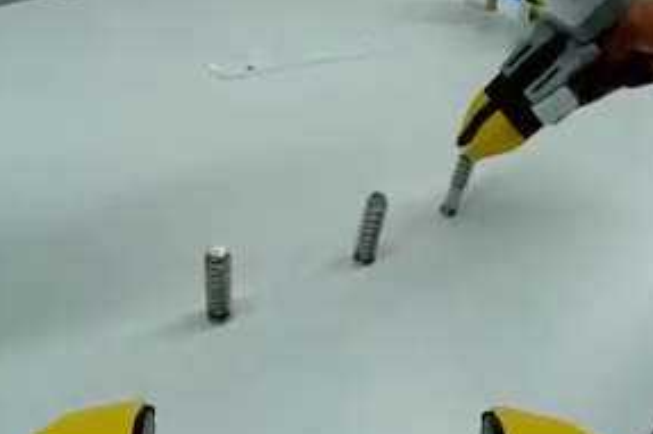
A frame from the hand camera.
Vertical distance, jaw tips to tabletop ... 134 mm
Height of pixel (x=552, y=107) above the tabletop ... 130 mm
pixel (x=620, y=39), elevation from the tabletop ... 191 mm
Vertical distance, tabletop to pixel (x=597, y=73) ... 162 mm
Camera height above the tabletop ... 249 mm
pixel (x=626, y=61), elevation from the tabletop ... 175 mm
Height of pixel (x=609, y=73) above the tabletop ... 164 mm
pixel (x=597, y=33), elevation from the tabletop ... 189 mm
